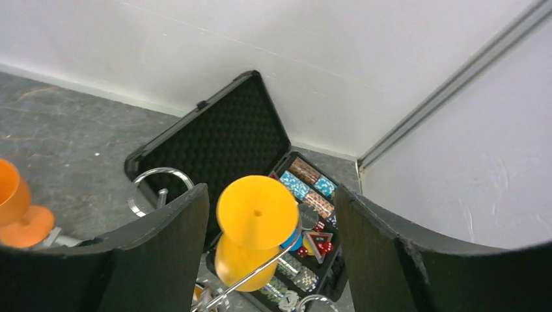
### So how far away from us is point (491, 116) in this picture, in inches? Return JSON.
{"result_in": 19.7}

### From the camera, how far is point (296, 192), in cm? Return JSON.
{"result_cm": 61.7}

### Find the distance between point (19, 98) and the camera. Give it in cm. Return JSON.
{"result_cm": 59.1}

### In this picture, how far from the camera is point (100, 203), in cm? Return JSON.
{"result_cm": 53.5}

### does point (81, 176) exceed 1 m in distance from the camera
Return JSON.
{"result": false}

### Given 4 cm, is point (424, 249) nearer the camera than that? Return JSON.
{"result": false}

